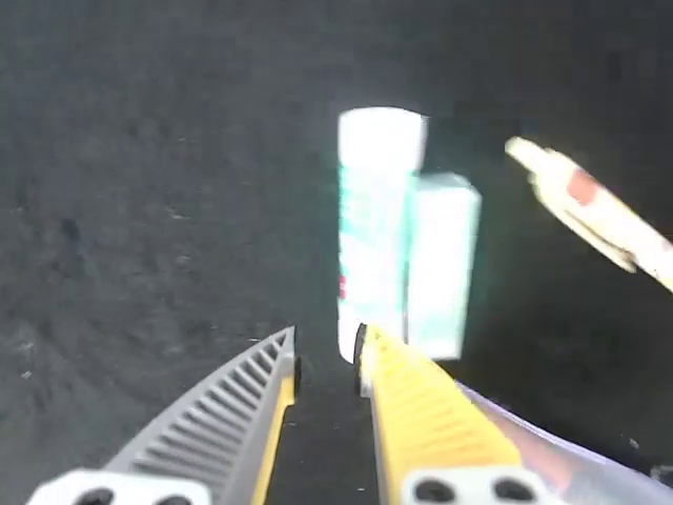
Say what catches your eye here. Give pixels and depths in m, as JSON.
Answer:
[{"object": "eraser", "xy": [440, 263], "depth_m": 0.146}, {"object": "glue stick", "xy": [376, 221], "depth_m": 0.140}]

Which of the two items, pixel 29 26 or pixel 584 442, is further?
pixel 584 442

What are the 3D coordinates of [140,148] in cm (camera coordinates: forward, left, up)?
(14.5, 5.6, 3.0)

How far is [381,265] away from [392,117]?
44mm

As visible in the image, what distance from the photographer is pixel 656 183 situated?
144mm

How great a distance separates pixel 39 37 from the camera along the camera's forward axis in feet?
0.433

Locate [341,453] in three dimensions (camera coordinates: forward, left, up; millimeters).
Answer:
(199, -7, -85)

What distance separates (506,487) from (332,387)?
113mm

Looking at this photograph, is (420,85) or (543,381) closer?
(420,85)

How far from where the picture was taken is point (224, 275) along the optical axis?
164mm

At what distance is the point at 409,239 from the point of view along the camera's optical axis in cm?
14.2

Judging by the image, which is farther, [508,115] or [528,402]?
[528,402]

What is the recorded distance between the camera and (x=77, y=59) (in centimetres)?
13.4

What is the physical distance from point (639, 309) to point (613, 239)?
0.033 metres

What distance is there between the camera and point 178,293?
16.7 centimetres

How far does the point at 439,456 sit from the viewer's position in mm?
84

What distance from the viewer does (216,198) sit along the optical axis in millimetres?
152
